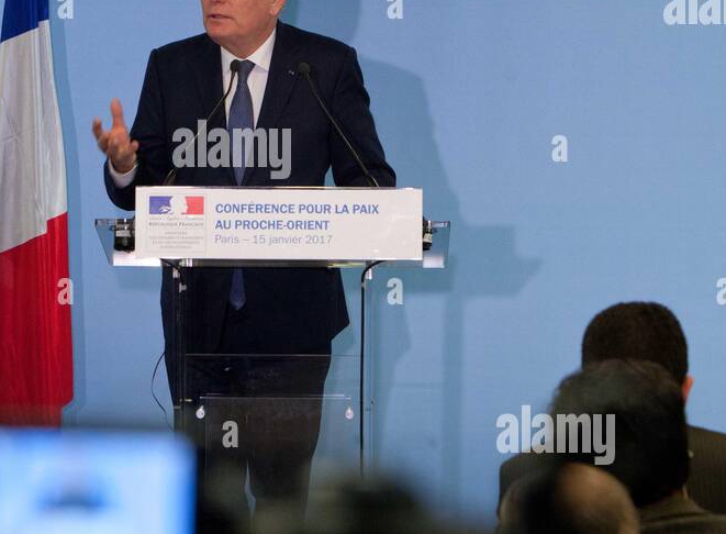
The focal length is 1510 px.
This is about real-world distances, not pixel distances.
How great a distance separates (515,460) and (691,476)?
407 mm

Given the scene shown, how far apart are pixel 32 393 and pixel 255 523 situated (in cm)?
170

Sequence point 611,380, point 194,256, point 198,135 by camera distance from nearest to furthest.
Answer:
point 611,380, point 194,256, point 198,135

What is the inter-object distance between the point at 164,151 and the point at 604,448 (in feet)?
8.37

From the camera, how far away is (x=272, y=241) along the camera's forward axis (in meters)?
4.21

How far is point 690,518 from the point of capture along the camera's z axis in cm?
312

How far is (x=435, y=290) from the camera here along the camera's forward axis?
599 cm

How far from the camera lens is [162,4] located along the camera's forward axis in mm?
5860

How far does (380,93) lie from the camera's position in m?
5.97

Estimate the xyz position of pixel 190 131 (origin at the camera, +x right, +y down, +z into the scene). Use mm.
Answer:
(-605, -477, 5264)

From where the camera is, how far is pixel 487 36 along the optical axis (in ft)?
19.6

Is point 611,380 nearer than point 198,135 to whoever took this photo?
Yes

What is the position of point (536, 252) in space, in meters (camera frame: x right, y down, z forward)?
(0.68, -0.06, 6.00)

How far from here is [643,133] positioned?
237 inches

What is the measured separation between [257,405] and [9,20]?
219 centimetres

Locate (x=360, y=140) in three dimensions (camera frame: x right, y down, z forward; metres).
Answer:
(-0.01, -0.44, 5.20)

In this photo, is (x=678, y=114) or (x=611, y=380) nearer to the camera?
(x=611, y=380)

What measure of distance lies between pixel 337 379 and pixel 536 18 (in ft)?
8.03

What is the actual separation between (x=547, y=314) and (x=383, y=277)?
0.66 meters

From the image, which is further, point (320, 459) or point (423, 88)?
point (423, 88)

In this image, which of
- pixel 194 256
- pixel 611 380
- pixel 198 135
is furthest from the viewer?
pixel 198 135

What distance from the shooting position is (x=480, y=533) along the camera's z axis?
3.88 meters

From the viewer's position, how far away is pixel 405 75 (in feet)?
19.6
